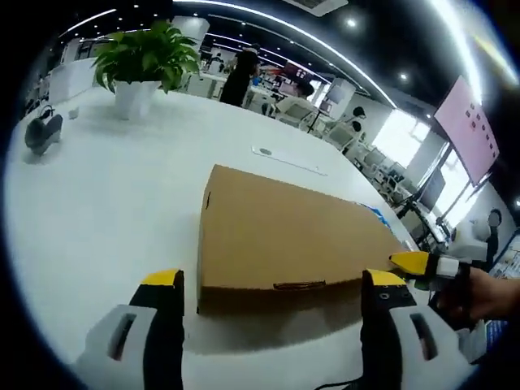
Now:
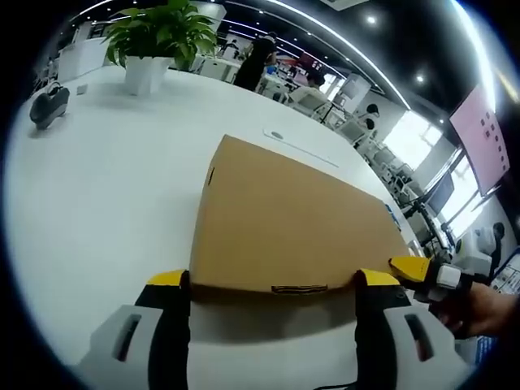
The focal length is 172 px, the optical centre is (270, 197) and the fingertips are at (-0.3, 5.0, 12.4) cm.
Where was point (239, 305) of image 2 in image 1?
[240, 315]
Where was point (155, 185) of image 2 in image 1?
[155, 209]
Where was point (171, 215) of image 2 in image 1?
[173, 236]
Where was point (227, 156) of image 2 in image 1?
[220, 183]
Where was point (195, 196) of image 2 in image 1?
[194, 216]
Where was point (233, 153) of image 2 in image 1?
[226, 184]
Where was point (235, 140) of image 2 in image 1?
[226, 168]
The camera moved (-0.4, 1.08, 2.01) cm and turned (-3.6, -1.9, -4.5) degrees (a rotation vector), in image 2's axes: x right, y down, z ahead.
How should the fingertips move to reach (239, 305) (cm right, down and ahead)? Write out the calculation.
Match in image 1: (240, 315)
Lens distortion: too large to triangulate
Depth ≈ 14.7 cm
Right of the camera ≈ -3.1 cm
Down from the camera ≈ 10.8 cm
Offset = (right, down, depth) - fingertips = (-3.1, 10.8, 14.7) - (-0.3, 5.0, 12.4) = (-2.8, 5.8, 2.3) cm
Between the fingers? no
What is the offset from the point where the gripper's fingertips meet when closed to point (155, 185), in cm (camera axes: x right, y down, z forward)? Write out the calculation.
Match in image 1: (155, 209)
Lens distortion: too large to triangulate
Depth ≈ 19.4 cm
Right of the camera ≈ -15.4 cm
Down from the camera ≈ -1.6 cm
Offset = (right, down, depth) - fingertips = (-15.4, -1.6, 19.4) - (-0.3, 5.0, 12.4) = (-15.1, -6.6, 7.0) cm
Between the fingers? no
